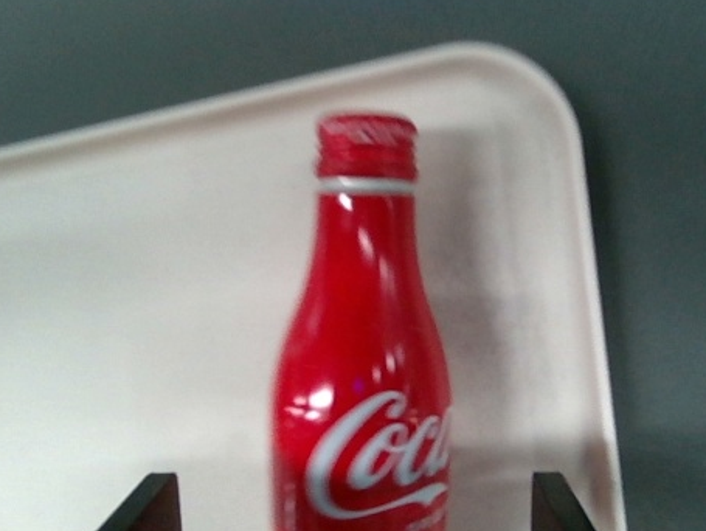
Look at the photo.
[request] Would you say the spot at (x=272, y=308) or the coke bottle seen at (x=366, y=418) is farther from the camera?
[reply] spot at (x=272, y=308)
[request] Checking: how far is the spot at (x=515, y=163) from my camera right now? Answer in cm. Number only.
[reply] 20
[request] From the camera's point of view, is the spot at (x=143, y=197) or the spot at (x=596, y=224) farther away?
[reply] spot at (x=143, y=197)
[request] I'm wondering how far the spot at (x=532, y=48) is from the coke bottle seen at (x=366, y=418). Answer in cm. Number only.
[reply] 13
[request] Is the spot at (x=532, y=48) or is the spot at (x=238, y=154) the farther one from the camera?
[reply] spot at (x=238, y=154)
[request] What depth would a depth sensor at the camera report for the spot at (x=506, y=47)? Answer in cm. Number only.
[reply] 20
